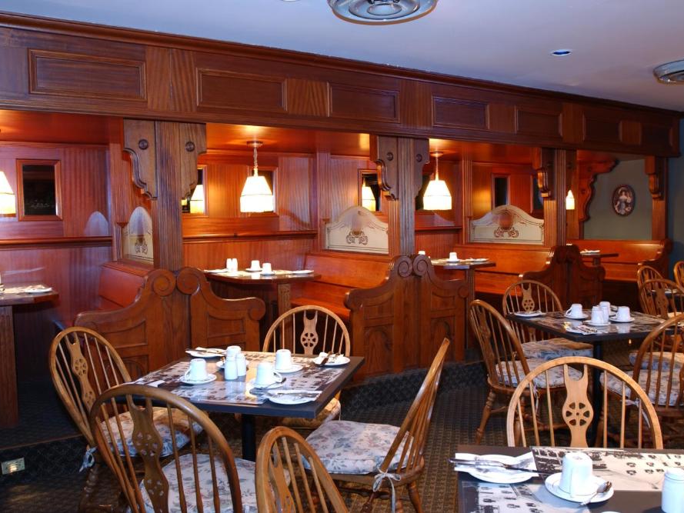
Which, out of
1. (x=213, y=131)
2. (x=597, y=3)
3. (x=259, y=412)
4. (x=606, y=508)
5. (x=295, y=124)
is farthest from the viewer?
(x=213, y=131)

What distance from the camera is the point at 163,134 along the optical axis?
3.85 metres

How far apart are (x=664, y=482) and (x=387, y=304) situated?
340 cm

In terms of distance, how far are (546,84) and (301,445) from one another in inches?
193

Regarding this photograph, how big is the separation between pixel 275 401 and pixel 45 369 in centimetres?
409

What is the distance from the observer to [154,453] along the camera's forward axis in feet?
5.79

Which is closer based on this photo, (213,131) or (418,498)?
(418,498)

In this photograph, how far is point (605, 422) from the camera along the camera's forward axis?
208cm

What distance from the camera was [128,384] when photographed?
1.85 metres

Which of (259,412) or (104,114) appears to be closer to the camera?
(259,412)

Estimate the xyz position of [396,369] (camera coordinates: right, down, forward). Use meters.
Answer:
(0.44, 0.91, 4.81)

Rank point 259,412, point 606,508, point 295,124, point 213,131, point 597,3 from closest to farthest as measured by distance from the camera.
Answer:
1. point 606,508
2. point 259,412
3. point 597,3
4. point 295,124
5. point 213,131

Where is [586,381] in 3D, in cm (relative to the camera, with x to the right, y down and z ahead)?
(85, 43, 206)

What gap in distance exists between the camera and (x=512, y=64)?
4771 mm

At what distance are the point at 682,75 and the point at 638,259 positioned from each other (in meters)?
2.99

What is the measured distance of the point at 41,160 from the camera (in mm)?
5669

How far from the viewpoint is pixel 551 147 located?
5799 millimetres

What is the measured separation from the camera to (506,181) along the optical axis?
9.01 meters

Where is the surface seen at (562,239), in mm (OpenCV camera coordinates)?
(2247, -172, 6048)

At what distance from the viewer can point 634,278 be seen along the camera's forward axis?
720 cm

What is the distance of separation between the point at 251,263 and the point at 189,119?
259cm

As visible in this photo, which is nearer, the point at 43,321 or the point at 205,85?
the point at 205,85

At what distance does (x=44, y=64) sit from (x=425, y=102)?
2.83 metres
